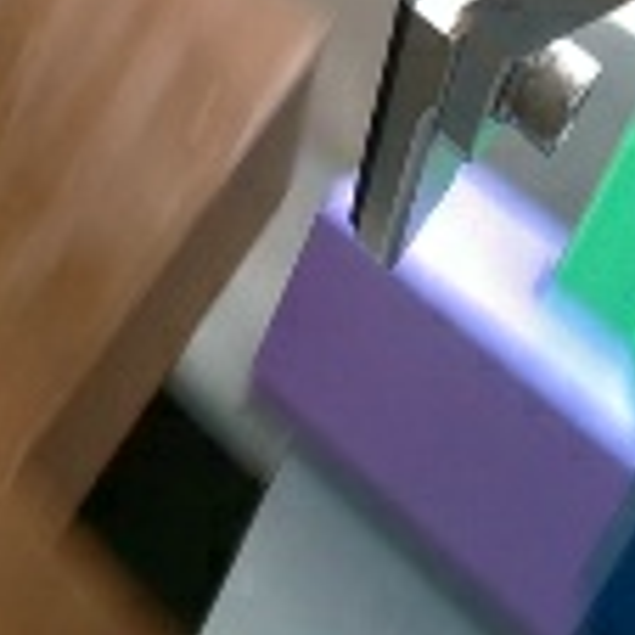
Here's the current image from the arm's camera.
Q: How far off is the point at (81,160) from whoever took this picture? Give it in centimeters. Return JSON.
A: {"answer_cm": 11.6}
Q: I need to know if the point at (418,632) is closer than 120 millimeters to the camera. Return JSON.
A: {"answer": false}
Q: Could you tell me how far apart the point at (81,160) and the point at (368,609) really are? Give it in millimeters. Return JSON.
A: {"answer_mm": 147}
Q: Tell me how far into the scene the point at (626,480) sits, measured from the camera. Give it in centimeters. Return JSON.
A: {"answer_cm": 25.0}
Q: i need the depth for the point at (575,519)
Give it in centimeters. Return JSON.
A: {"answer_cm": 25.4}
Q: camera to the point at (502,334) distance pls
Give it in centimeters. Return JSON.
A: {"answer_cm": 26.4}
